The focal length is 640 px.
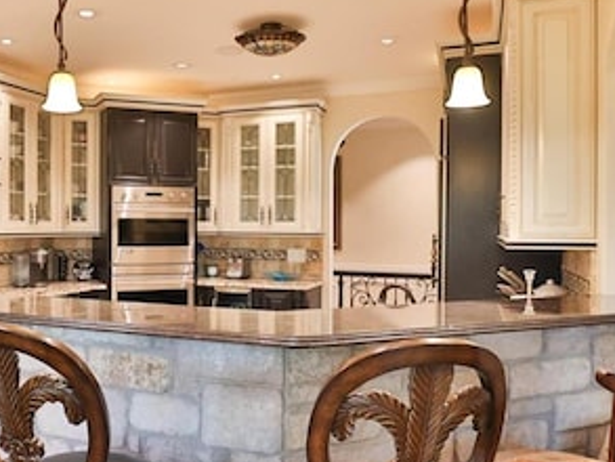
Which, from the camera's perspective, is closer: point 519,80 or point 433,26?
point 519,80

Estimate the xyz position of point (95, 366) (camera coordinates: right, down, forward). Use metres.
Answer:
(-0.71, 0.46, 2.04)

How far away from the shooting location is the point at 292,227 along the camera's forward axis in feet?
20.0

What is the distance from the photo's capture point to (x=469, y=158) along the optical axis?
4.37 m

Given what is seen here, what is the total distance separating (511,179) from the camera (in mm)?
3352

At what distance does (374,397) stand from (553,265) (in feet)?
10.2

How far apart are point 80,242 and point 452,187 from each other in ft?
11.3

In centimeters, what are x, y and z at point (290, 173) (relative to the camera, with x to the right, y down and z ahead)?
(-20, -55, 615)

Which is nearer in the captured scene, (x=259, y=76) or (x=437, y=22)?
(x=437, y=22)

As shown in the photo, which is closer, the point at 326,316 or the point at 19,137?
the point at 326,316

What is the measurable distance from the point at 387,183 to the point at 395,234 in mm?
680

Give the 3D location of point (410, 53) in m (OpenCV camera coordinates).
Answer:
(0.75, -1.40, 5.33)

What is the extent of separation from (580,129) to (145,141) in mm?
3607

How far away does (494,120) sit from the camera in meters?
4.29

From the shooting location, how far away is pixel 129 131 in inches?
219

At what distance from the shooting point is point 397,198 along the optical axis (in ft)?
29.2

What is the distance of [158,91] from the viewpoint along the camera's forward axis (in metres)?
6.25

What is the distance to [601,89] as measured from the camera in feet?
10.4

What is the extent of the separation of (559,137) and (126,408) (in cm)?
235

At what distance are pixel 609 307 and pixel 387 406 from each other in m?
1.42

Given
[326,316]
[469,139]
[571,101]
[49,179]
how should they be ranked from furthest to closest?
[49,179], [469,139], [571,101], [326,316]

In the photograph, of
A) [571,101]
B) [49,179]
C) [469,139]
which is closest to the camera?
[571,101]

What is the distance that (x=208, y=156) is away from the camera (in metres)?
6.22
